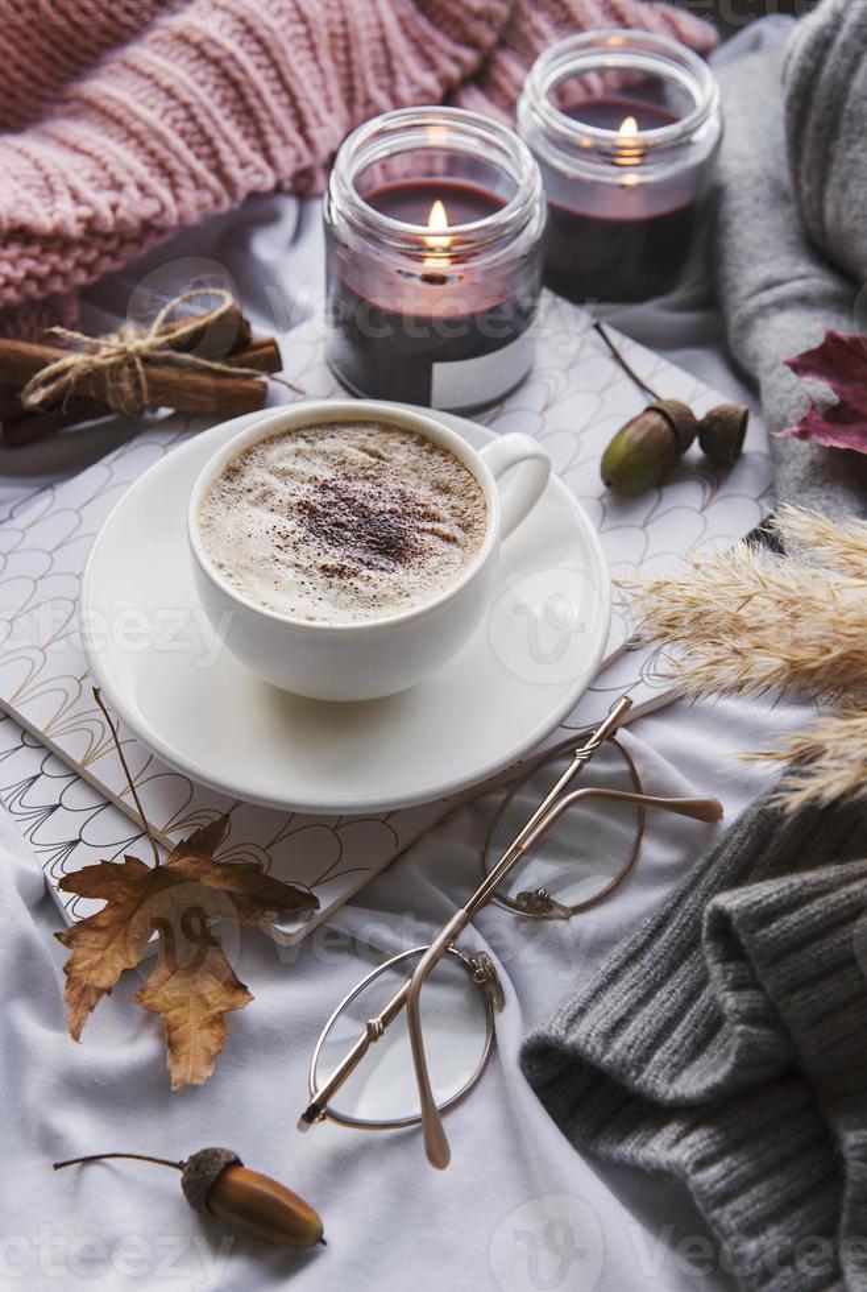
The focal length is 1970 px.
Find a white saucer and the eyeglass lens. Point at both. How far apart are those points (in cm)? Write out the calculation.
White saucer: pixel (323, 734), depth ≈ 55.3 cm
Eyeglass lens: pixel (393, 1050), depth ≈ 52.1 cm
Gap in the image plane ≈ 8.4 cm
Depth gap = 55.3 − 52.1 = 3.2 cm
Straight-line distance = √(gap in the image plane² + depth gap²) = √(8.4² + 3.2²) = 9.0 cm
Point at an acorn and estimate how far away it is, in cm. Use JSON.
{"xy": [236, 1196], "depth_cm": 48.7}
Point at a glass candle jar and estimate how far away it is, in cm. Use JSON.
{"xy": [432, 260], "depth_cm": 63.2}
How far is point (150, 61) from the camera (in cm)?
69.7
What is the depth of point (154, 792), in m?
0.560
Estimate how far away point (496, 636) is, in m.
0.580
